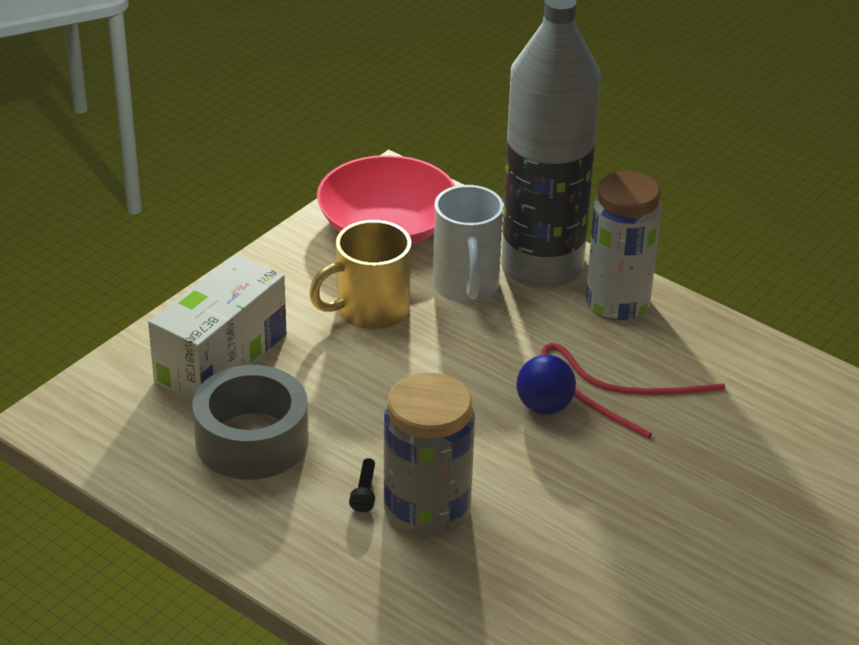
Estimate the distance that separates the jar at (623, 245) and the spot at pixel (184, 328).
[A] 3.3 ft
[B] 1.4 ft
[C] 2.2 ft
[B]
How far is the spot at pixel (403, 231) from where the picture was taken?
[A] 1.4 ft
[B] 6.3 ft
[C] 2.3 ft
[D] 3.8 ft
[B]
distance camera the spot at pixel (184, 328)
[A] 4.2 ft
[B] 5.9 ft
[B]
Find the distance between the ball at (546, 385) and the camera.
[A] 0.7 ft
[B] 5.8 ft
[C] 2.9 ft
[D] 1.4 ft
[B]
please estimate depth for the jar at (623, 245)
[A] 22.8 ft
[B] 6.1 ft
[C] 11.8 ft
[B]
